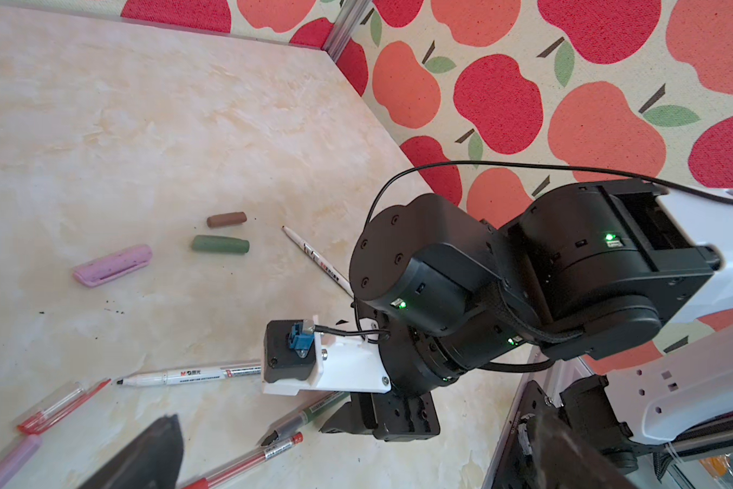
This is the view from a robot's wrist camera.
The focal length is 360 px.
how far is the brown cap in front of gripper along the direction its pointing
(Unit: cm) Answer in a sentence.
Measured along the approach axis, the fingertips are short of the brown cap by 30.3 centimetres.
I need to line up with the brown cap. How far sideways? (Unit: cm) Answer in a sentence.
Measured sideways from the fingers, the position of the brown cap is 13.9 centimetres left.
